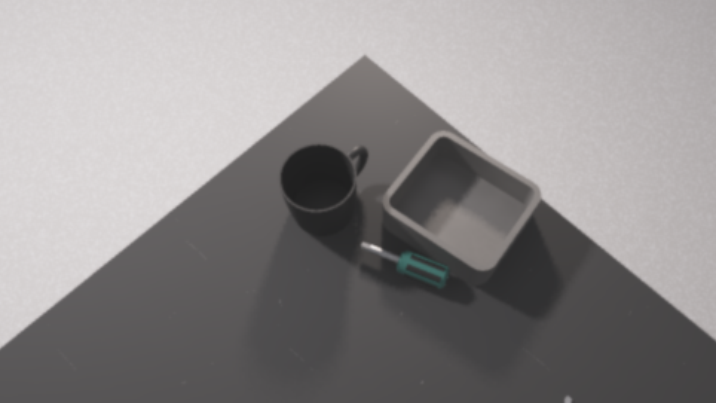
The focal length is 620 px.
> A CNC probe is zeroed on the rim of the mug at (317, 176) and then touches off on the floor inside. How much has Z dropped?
Approximately 7 cm.
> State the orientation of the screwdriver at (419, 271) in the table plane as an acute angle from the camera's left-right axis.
Approximately 24 deg.
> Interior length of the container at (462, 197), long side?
Approximately 12 cm.
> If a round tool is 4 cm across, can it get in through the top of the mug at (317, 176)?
Yes.
